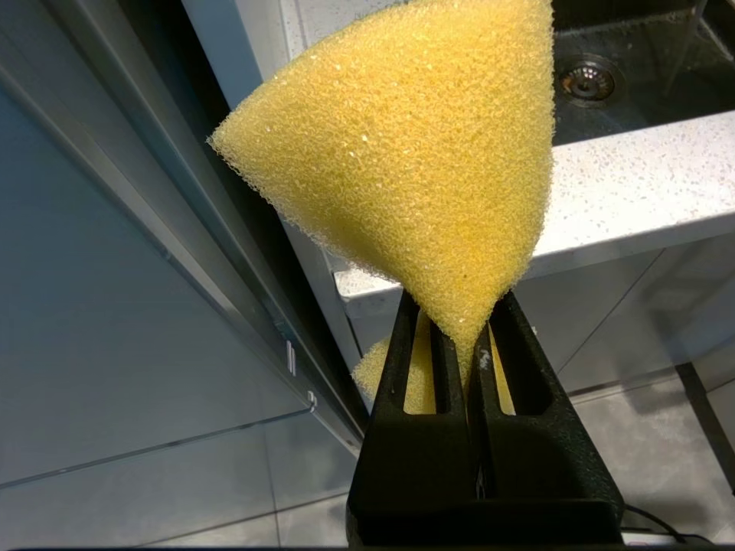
Operator: Report the depth value at the spot at pixel (709, 159). Answer in centimetres.
Robot: 39.7 cm
Operator: depth of the spot at pixel (124, 145)
Answer in centimetres.
Robot: 18.5 cm
Operator: Distance between the spot at pixel (709, 159) and the spot at pixel (730, 281) please
Answer in centimetres.
Robot: 19.9 cm
Operator: Find the depth of the spot at pixel (355, 280). Answer in centimetres.
Robot: 37.9 cm
Operator: How far into the scene is the spot at pixel (80, 43), counting from the camera (centimetres)?
Robot: 15.8 cm
Operator: Say which is more distant from the camera: the spot at pixel (680, 364) or the spot at pixel (730, 281).
Robot: The spot at pixel (680, 364)
